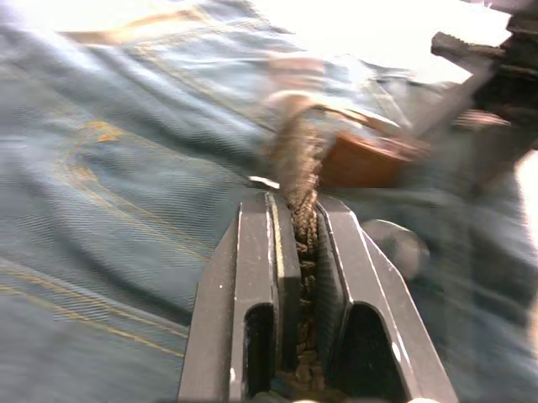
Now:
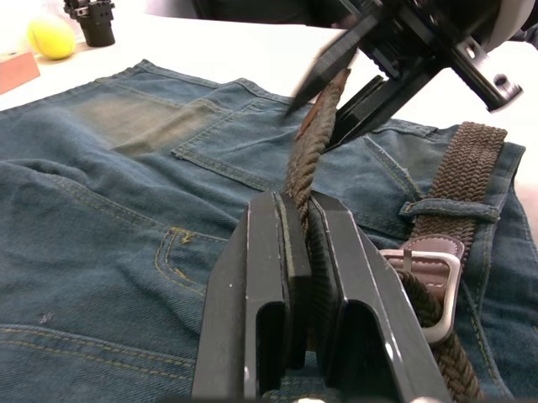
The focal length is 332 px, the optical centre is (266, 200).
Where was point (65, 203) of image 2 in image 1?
out of view
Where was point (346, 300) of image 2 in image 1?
on the gripper
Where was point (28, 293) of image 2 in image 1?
out of view
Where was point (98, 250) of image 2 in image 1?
out of view
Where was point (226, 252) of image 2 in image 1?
on the gripper
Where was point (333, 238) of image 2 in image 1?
on the gripper
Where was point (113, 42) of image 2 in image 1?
out of view
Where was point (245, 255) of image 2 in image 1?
on the gripper
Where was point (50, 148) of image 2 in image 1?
out of view
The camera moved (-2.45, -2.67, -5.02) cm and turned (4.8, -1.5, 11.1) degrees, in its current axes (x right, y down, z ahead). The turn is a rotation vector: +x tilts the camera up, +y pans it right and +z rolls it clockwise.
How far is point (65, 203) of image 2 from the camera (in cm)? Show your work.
In image 1: out of view, so can't triangulate
Estimated depth ~ 23.1 cm
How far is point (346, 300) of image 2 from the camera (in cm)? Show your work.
In image 1: it moves with the camera, so can't triangulate
Estimated depth ~ 5.7 cm
